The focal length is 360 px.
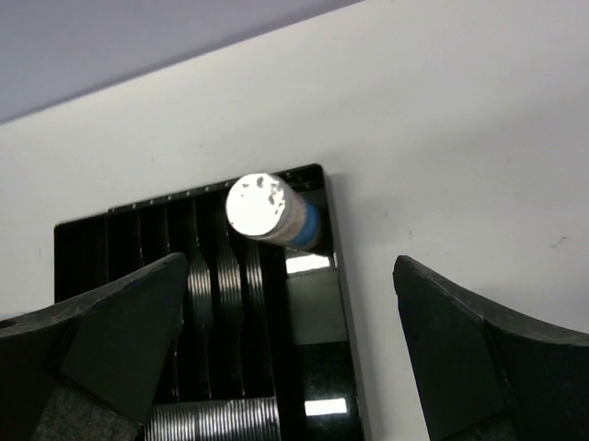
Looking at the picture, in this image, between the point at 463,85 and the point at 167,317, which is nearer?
the point at 167,317

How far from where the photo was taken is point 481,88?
426 millimetres

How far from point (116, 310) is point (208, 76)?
503 mm

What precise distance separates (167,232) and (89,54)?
0.281 meters

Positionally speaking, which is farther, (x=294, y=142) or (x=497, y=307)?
(x=294, y=142)

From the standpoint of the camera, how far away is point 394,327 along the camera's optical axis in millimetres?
408

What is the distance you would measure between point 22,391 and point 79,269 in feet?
1.728

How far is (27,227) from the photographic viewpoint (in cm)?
57.6

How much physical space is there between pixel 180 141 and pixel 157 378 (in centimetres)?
45.4

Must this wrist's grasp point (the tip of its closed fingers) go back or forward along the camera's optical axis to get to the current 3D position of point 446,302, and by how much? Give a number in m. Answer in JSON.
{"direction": "back", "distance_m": 0.055}

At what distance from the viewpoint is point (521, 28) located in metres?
0.425

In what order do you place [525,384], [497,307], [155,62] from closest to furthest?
1. [525,384]
2. [497,307]
3. [155,62]

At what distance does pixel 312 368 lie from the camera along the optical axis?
1.386 ft

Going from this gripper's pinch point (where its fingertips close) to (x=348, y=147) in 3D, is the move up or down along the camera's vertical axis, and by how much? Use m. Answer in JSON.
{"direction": "up", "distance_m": 0.109}

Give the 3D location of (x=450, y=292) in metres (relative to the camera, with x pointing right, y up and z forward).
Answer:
(0.041, -0.021, 0.100)

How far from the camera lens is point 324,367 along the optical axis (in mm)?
419

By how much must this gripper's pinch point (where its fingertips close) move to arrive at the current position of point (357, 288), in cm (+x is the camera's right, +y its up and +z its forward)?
(7.1, -6.3, 27.7)

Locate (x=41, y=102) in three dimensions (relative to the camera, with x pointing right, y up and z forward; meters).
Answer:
(-0.431, 0.193, 0.592)

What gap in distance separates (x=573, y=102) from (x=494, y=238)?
176 millimetres

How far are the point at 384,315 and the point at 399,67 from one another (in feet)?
1.011

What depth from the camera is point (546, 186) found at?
390 millimetres

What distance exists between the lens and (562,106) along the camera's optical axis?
0.399m

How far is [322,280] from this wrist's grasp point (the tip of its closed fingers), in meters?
0.294

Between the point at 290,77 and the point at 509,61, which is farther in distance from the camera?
the point at 290,77

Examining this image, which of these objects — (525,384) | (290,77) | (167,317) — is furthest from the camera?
(290,77)

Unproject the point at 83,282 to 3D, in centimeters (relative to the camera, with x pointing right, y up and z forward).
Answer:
(-31.6, -9.2, 51.7)

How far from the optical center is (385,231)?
1.405 feet
